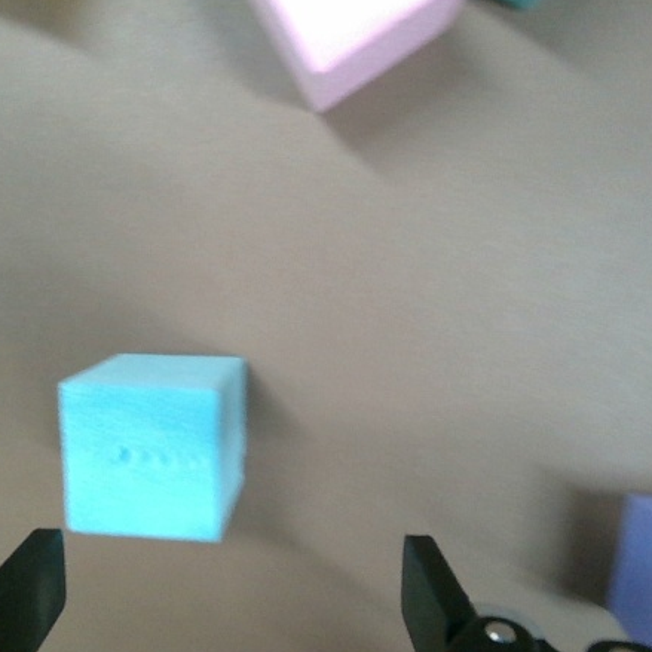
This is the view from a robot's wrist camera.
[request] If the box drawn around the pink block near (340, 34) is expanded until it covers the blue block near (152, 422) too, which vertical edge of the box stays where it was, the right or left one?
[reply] Right.
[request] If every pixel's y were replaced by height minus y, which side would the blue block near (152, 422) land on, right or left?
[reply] Left.
